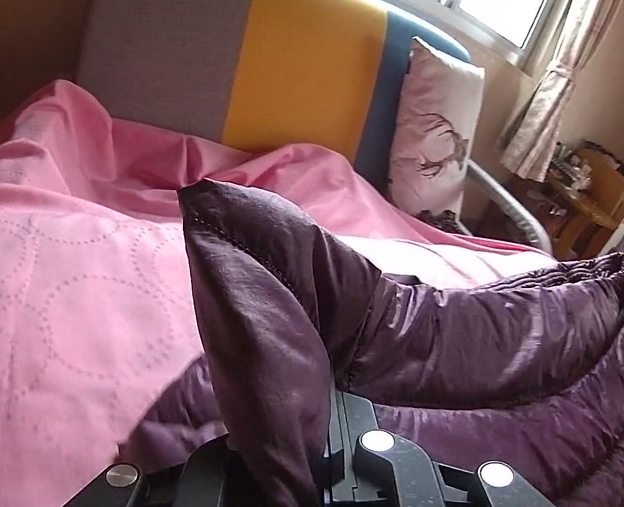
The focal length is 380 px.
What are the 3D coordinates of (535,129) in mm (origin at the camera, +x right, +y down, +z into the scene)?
(978, -557, 1425)

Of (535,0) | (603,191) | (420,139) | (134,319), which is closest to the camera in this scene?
(134,319)

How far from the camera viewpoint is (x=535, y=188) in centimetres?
175.1

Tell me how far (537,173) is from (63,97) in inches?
69.08

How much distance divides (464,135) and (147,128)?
83.8 centimetres

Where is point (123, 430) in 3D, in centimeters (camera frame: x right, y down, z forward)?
(-11.2, 10.3, 19.0)

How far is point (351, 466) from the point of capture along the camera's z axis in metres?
0.073

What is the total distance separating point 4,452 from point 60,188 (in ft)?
1.289

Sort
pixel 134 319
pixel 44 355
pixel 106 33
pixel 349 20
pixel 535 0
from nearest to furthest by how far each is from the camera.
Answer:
1. pixel 44 355
2. pixel 134 319
3. pixel 106 33
4. pixel 349 20
5. pixel 535 0

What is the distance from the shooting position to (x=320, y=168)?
87.0 cm

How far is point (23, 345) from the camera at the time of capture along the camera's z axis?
0.651 ft

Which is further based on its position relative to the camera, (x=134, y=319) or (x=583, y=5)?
(x=583, y=5)

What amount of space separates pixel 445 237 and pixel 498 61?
102.5 cm

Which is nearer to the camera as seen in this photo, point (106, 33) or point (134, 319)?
point (134, 319)

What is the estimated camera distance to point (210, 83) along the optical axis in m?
0.773

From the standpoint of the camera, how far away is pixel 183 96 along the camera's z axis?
0.761 meters

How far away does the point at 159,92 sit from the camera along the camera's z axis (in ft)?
2.403

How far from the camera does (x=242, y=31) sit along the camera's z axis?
2.461 feet

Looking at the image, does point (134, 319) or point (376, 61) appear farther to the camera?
point (376, 61)

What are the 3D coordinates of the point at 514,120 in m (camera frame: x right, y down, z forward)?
(0.932, -0.622, 1.526)

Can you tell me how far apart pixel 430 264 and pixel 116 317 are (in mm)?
362

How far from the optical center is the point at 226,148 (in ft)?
2.751

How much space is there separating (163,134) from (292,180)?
30.0 centimetres
